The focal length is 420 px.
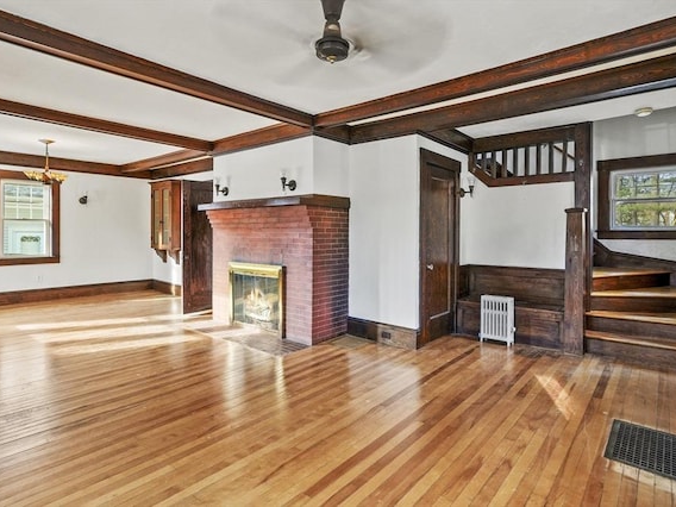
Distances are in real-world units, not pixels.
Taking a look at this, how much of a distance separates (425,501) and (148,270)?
28.5ft

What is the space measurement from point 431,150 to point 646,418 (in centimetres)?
332

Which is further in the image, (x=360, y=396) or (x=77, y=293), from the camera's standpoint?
(x=77, y=293)

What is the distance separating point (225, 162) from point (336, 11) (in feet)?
13.2

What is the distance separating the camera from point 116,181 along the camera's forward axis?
8751mm

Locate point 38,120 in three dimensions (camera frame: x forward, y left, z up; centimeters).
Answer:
(465, 335, 149)

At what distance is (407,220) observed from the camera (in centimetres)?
483

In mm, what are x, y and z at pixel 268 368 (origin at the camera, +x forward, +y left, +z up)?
(4123, 690, -1137)

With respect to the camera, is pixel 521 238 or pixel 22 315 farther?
pixel 22 315

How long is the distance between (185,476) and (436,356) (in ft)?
9.60

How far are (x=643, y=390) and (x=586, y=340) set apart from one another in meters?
1.07

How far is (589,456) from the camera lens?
8.25 ft

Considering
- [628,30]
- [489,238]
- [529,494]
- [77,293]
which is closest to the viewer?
[529,494]

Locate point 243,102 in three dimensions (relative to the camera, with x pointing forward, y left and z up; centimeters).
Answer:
(403, 92, 146)

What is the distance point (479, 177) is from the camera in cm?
580

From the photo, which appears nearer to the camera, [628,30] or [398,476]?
[398,476]

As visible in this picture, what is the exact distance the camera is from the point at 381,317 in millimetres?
5088

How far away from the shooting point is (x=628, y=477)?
7.55ft

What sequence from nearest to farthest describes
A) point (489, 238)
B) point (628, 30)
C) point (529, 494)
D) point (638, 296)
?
point (529, 494), point (628, 30), point (638, 296), point (489, 238)

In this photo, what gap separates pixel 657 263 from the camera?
18.3ft

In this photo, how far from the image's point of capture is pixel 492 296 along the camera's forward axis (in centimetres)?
515

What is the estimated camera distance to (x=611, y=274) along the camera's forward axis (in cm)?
514

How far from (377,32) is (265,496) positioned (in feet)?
9.45
